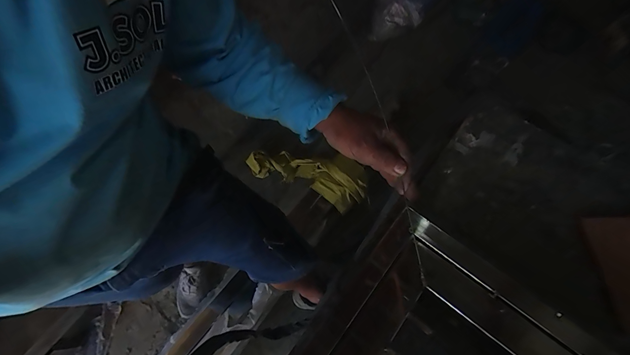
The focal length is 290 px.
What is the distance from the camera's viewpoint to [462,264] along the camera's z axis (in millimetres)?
340

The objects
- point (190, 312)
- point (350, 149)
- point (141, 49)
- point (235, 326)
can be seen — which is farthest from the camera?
point (190, 312)

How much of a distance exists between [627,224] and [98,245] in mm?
624

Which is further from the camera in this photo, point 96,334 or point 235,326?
point 96,334

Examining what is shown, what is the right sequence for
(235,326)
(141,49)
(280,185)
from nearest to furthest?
(141,49) < (235,326) < (280,185)

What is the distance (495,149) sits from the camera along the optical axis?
44.9 cm

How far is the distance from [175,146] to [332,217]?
0.72 metres

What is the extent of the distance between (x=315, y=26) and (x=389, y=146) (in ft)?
5.44

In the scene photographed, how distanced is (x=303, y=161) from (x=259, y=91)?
80.1 cm

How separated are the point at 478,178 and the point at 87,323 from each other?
1.28 metres

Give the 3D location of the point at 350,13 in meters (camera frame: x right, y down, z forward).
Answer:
(0.188, -0.862, 1.543)

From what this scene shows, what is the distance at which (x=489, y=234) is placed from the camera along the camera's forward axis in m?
0.41

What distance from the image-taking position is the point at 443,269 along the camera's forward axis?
1.110 feet

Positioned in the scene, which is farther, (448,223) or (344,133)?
(448,223)

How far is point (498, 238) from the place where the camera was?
15.82 inches

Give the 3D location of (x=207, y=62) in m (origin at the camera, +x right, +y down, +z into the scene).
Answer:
(-0.134, -0.145, 0.366)

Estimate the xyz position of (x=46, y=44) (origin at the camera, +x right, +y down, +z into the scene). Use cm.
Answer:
(-16.7, -8.3, 17.9)

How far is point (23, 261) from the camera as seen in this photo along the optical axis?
0.25 metres

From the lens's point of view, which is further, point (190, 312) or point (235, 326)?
point (190, 312)

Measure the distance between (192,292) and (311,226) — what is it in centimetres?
47.6

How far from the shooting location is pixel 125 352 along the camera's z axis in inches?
38.91

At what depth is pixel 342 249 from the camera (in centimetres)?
105.8

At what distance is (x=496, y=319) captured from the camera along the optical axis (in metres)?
0.32
